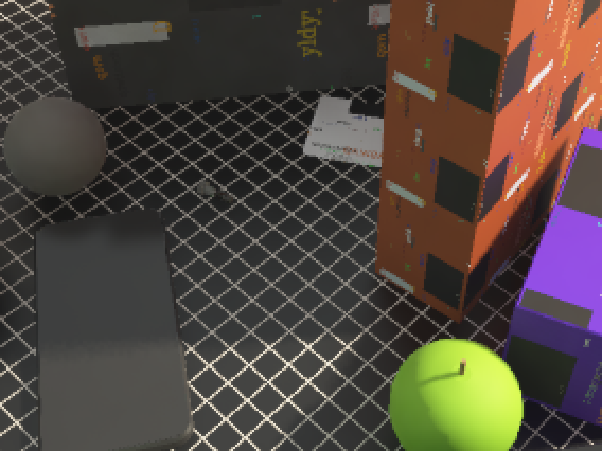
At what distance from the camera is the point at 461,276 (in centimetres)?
49.3

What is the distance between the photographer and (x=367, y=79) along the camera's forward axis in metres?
0.636

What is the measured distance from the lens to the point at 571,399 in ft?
1.559

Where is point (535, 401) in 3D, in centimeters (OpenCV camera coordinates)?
(11.7, 8.7, 49.0)

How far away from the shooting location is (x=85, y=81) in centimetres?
61.4

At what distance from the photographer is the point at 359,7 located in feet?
1.936

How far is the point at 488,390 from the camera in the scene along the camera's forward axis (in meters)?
0.434

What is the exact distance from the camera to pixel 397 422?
44.9 centimetres

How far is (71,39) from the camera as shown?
1.926 ft
